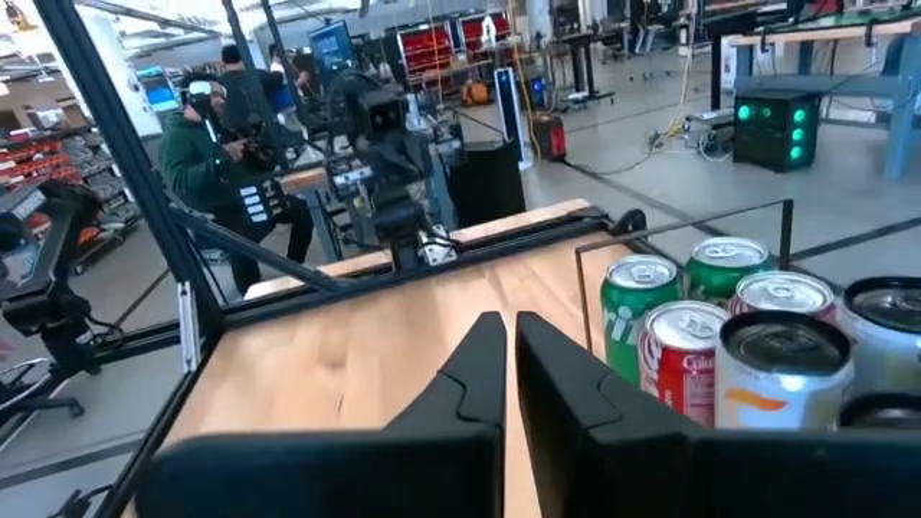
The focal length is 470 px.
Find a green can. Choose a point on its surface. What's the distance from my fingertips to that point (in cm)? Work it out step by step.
Where the fingertips would meet: at (505, 337), depth ≈ 10.9 cm
Green can: at (727, 258), depth ≈ 36.7 cm
Ahead = object depth − fingertip depth = 36.7 − 10.9 = 25.8 cm
Right of the fingertips ≈ 20.0 cm
Down from the fingertips ≈ -1.8 cm
Distance = √(ahead² + right² + down²) = √(25.8² + 20.0² + (-1.8)²) = 32.7 cm
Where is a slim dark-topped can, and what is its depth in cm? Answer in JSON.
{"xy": [881, 301], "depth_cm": 23.8}
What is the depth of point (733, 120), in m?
3.621
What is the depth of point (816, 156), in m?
3.412
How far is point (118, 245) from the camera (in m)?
5.164
